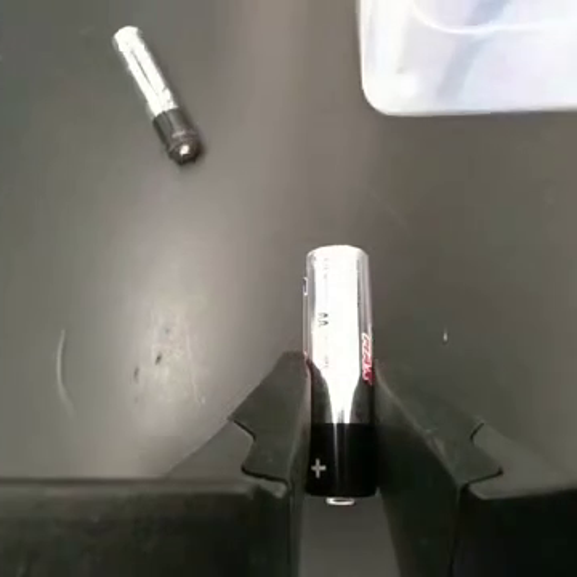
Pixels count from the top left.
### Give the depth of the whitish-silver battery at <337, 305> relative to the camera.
3.6 in.

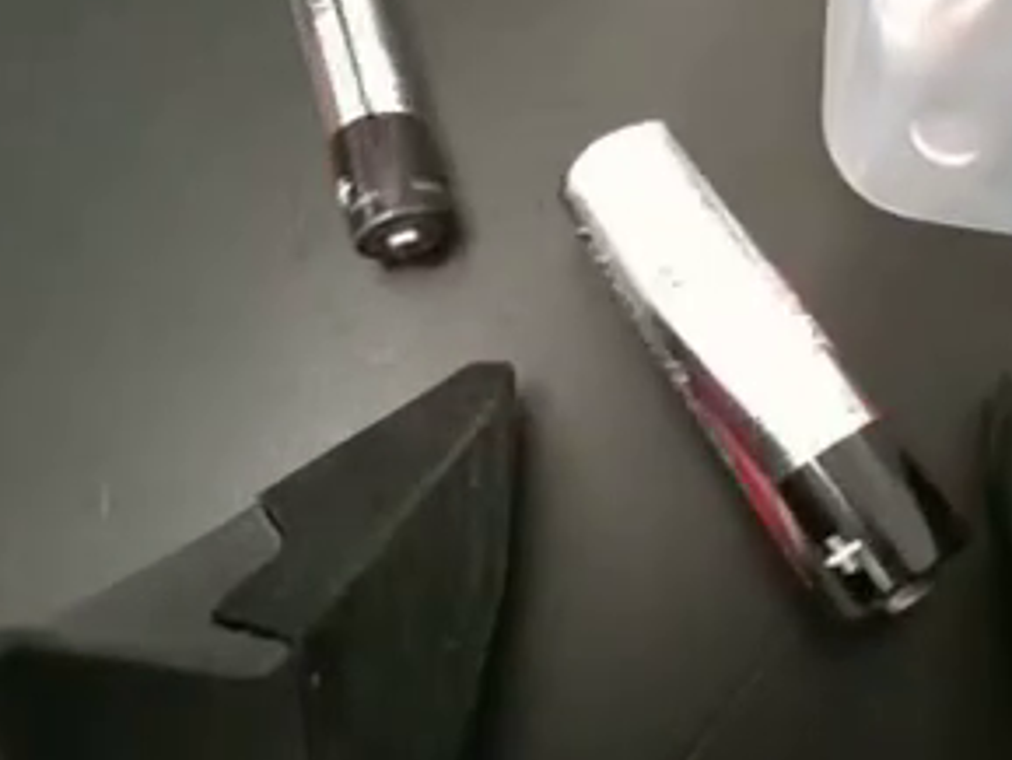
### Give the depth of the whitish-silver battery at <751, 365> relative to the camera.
3.9 in.

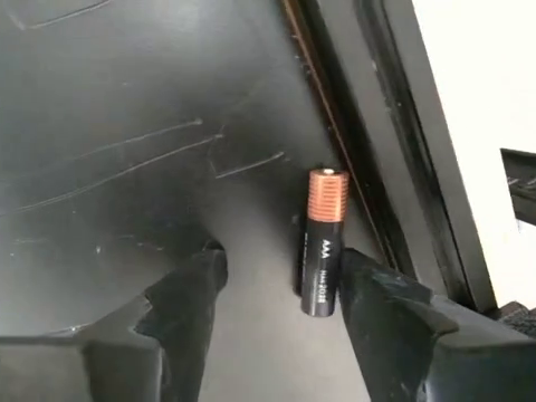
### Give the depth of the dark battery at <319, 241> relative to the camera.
3.9 in.

